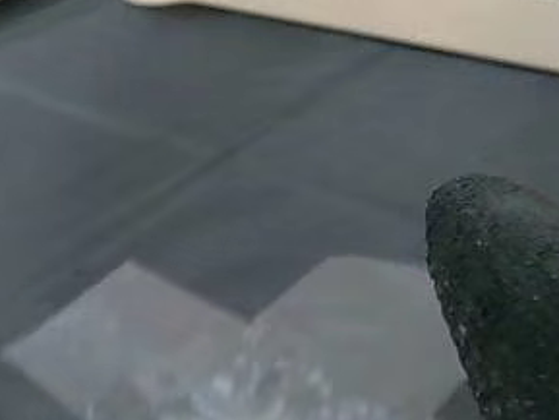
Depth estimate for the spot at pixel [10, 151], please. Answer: around 33.8 cm
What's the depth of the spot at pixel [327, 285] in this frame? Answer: around 26.1 cm
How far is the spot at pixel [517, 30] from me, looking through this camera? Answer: around 39.3 cm
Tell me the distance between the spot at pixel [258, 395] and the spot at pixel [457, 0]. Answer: around 25.7 cm
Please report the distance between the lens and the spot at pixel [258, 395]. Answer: around 22.1 cm
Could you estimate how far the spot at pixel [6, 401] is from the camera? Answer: around 21.9 cm
